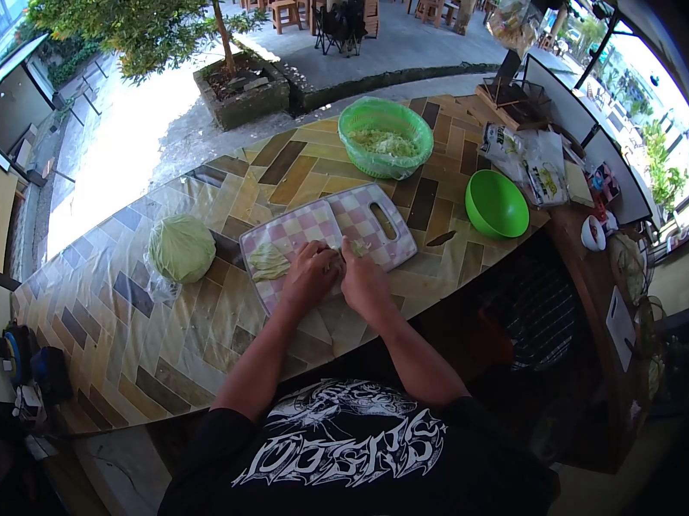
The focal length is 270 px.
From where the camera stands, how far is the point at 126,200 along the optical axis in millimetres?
1748

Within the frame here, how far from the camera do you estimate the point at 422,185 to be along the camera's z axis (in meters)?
0.666

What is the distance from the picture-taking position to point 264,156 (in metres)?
0.662

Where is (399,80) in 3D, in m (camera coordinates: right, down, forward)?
(0.682, -1.996, 2.464)

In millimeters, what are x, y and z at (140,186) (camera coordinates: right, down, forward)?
(-1776, -627, 1761)

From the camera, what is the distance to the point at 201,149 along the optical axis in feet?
6.275

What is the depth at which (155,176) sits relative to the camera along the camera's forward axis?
1813mm

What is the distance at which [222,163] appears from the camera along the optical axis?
2.112ft

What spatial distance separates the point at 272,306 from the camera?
1.663ft

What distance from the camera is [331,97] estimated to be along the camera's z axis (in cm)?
224.7

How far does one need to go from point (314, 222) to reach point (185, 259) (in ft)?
0.963

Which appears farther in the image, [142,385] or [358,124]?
[358,124]

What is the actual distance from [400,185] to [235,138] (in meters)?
1.917

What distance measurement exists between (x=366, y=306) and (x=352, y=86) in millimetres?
2639

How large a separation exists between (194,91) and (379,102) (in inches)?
112.41

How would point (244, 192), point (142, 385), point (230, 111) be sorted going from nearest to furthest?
point (142, 385) < point (244, 192) < point (230, 111)

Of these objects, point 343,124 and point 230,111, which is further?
point 230,111

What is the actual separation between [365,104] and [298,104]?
2.112m

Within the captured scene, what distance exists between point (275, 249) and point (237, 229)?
4.52 inches

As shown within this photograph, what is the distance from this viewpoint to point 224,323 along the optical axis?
1.637ft

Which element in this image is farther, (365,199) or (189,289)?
(365,199)

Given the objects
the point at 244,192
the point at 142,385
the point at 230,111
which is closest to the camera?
the point at 142,385

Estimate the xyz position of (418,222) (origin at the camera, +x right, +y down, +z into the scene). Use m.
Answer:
(0.179, -0.084, 0.621)
